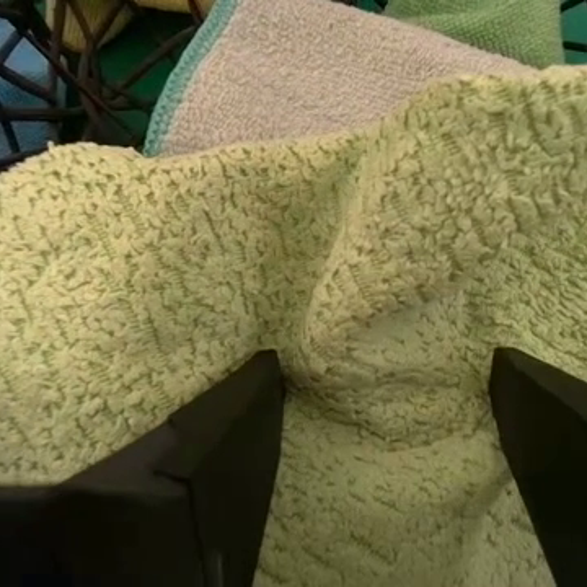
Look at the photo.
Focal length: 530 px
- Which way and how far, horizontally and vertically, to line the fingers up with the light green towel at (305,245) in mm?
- Left 16 mm, up 28 mm.
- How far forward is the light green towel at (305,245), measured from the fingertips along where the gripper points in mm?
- Approximately 6 mm.
